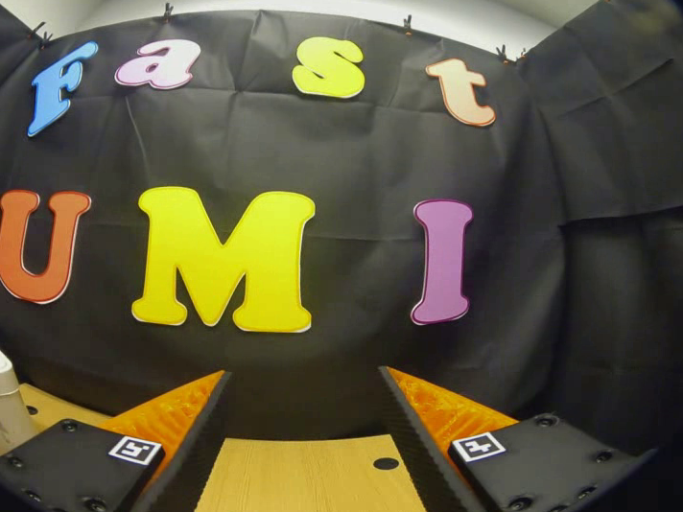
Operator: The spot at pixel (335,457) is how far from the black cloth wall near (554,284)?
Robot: I get 739 millimeters.
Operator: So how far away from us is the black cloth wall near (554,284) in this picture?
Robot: It's 696 millimeters away.
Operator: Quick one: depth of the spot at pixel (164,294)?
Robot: Approximately 513 millimeters.
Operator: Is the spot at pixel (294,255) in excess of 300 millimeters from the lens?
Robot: yes
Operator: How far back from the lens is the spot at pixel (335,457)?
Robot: The camera is 566 millimeters from the spot at pixel (335,457).
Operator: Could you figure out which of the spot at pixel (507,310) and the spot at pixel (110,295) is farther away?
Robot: The spot at pixel (507,310) is the farther one.
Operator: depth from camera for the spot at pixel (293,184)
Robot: That's 593 millimeters.
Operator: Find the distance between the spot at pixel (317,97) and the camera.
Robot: The spot at pixel (317,97) sits about 671 millimeters away.
